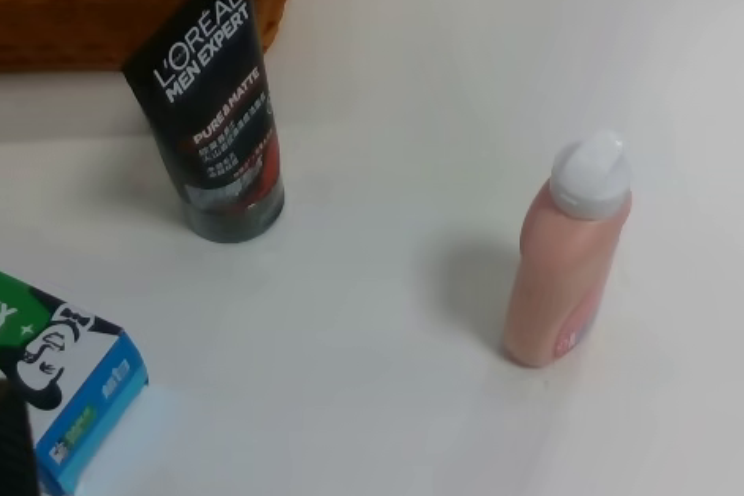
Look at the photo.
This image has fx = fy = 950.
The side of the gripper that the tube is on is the left.
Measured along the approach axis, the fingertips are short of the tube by 27.0 centimeters.
